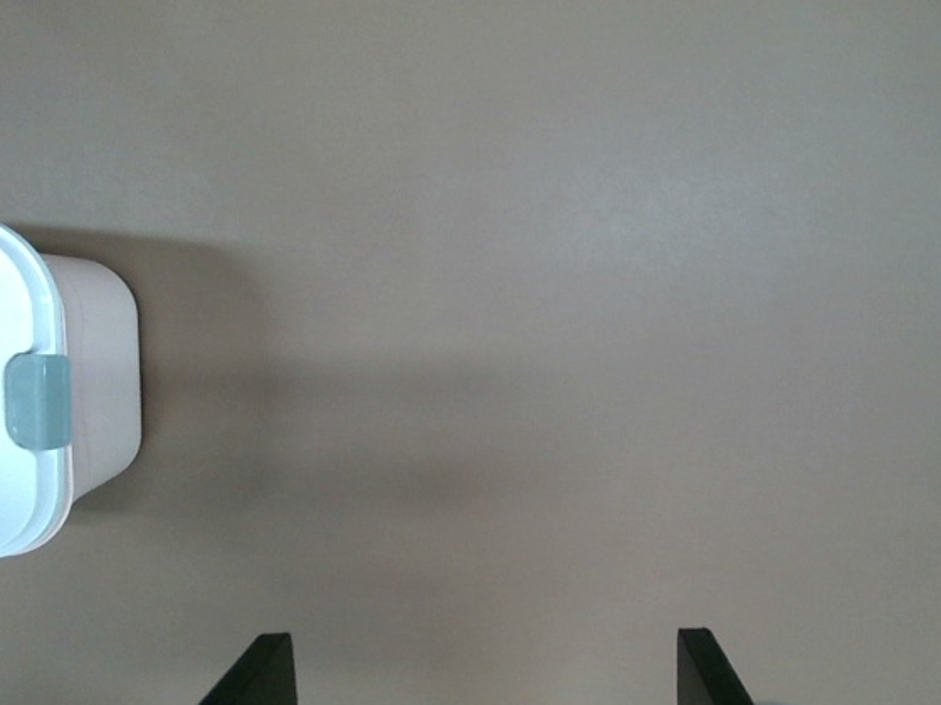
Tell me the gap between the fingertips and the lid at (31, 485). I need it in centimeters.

Something like 43.7 centimeters.

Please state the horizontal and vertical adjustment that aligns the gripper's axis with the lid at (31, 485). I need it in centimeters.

Move the gripper 33.2 centimeters to the left and 2.9 centimeters down.

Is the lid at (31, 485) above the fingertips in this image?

Yes.

